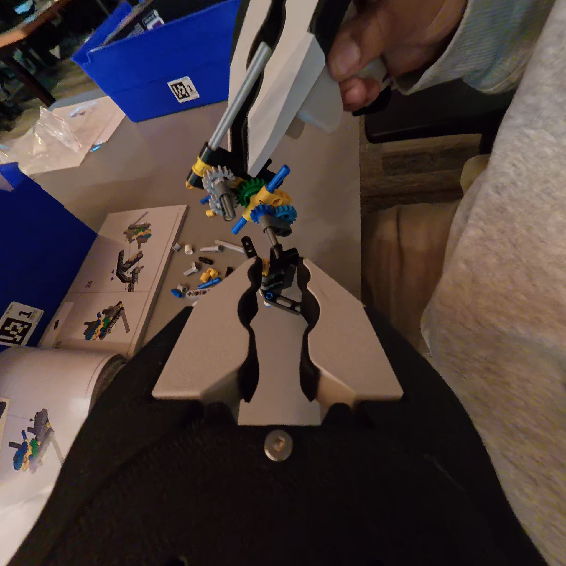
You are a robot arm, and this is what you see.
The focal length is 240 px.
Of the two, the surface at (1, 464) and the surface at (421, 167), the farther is the surface at (421, 167).
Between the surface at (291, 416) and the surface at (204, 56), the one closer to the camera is the surface at (291, 416).
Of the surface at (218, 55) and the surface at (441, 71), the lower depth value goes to the surface at (441, 71).
